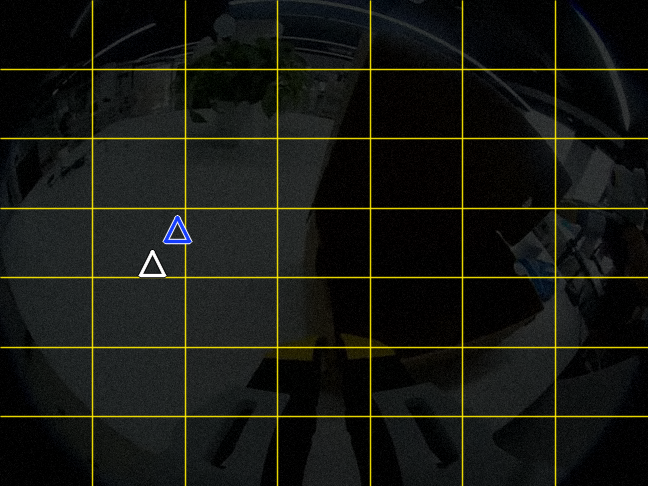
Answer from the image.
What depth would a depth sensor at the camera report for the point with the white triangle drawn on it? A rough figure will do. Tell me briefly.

198 millimetres, roughly.

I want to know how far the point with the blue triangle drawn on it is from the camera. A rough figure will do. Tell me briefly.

248 millimetres, roughly.

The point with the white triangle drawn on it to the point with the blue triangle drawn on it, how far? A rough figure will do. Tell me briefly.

My estimate is 68 millimetres.

